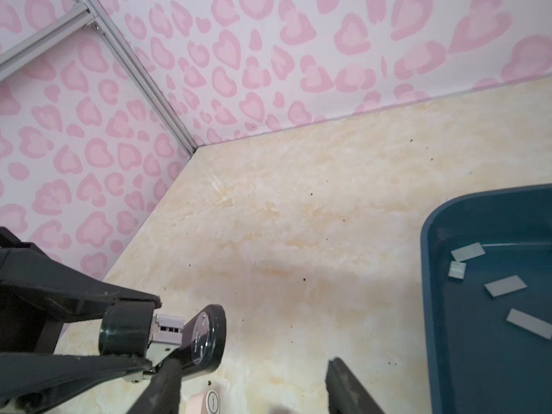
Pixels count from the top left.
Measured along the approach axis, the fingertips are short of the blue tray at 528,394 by 0.058 metres.
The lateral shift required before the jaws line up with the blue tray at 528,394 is 0.212 metres right.
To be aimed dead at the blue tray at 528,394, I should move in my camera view down.
